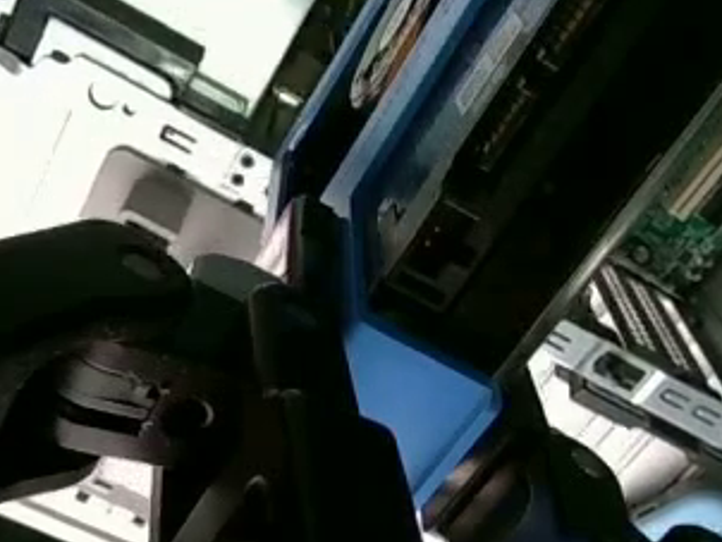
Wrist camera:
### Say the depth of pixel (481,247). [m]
0.135 meters

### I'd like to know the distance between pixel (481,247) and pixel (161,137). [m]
0.193 meters

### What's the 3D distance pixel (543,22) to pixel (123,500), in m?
0.517 meters

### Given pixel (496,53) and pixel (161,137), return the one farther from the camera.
pixel (161,137)

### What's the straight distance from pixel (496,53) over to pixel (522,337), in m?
0.040 meters

